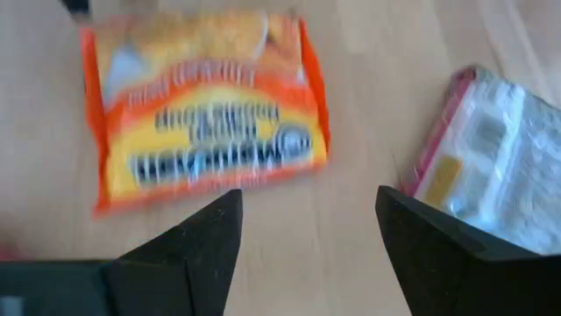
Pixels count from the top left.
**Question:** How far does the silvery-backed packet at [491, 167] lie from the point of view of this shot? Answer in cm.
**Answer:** ~17.4 cm

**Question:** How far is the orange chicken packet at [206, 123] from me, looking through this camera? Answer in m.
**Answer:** ~0.152 m

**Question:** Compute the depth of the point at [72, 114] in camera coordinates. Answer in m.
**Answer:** ~0.169 m

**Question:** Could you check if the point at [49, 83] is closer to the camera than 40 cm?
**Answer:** yes

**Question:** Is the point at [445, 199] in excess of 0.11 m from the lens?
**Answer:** yes

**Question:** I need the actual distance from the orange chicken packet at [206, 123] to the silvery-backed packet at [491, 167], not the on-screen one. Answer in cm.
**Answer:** ~17.3 cm

